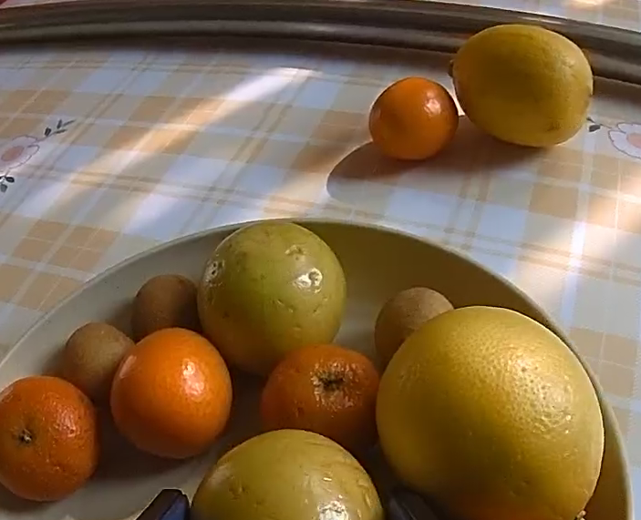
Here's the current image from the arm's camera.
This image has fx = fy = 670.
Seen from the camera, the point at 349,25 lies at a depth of 0.367 meters.
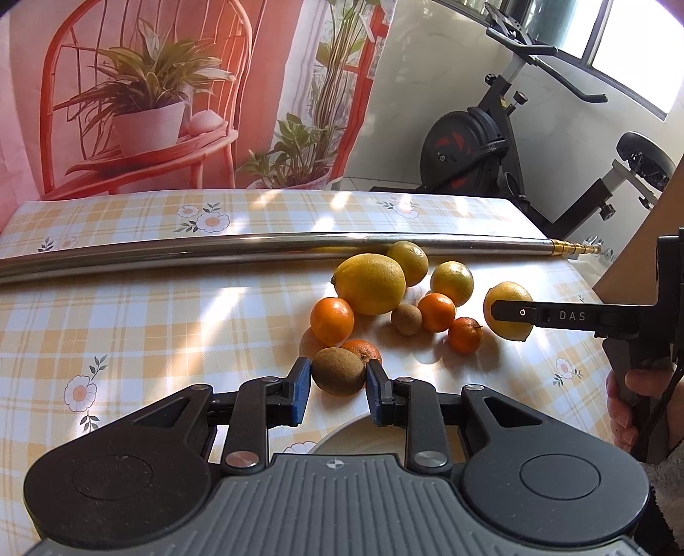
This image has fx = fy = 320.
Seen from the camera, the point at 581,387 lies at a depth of 0.290 meters.
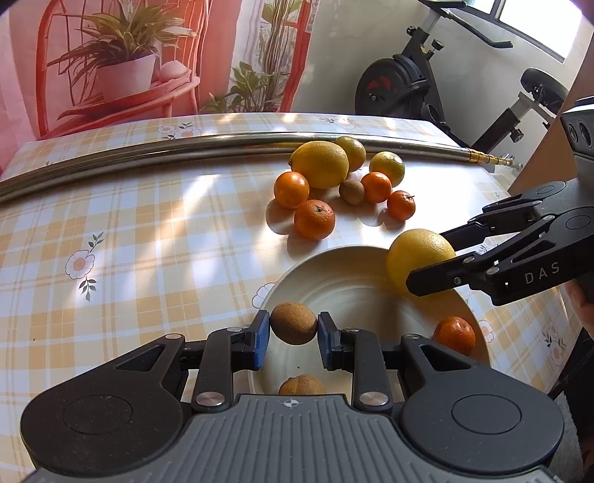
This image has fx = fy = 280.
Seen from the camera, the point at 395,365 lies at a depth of 0.093 meters.
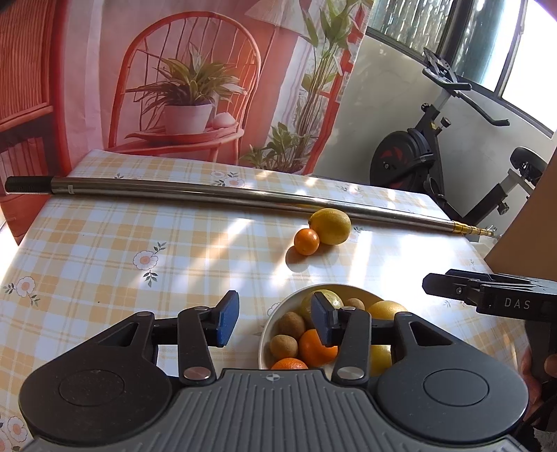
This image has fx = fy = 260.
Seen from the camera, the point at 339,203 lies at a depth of 0.448 meters.
